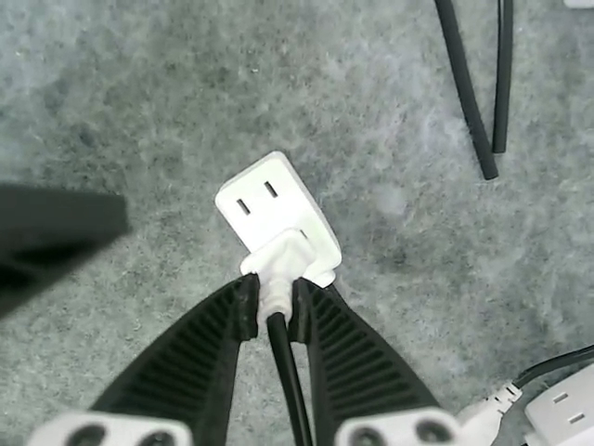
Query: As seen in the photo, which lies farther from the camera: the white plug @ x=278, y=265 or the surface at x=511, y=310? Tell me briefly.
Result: The surface at x=511, y=310, by depth.
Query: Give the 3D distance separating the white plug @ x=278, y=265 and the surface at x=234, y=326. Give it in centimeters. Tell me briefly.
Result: Around 3.6 cm.
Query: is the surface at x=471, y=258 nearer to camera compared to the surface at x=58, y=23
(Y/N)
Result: N.
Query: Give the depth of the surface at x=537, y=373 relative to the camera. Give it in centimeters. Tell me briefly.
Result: Close to 19.5 cm.
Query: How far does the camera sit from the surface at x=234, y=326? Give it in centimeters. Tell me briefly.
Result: Somewhere near 11.1 cm.
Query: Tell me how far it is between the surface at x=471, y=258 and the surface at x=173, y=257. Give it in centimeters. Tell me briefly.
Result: Around 12.6 cm.
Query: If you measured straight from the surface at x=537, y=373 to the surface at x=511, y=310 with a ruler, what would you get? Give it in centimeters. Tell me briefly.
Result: Estimated: 3.5 cm.
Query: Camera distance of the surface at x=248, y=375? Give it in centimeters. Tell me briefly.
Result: Roughly 19.3 cm.
